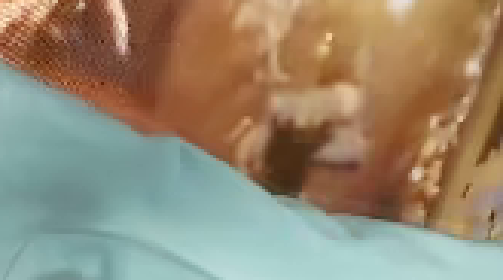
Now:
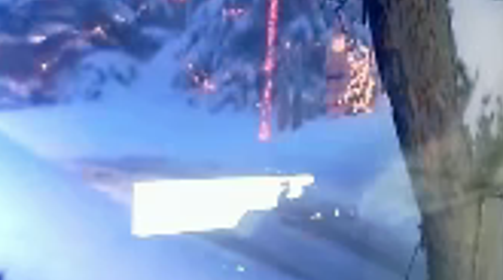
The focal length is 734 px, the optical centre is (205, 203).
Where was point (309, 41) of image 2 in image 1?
out of view
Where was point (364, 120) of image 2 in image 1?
out of view
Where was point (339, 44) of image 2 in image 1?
out of view
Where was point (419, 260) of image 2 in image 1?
out of view
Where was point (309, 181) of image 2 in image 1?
out of view
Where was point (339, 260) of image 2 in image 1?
out of view
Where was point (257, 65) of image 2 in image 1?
out of view
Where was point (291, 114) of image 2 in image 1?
out of view
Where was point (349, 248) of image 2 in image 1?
out of view
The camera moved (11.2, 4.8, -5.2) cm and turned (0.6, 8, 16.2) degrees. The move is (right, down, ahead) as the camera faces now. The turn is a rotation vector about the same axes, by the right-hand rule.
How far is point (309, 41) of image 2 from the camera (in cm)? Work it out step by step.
Match in image 1: out of view, so can't triangulate
Depth by eye ≈ 50.9 cm
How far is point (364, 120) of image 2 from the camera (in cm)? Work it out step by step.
Match in image 1: out of view, so can't triangulate
Depth by eye ≈ 55.9 cm
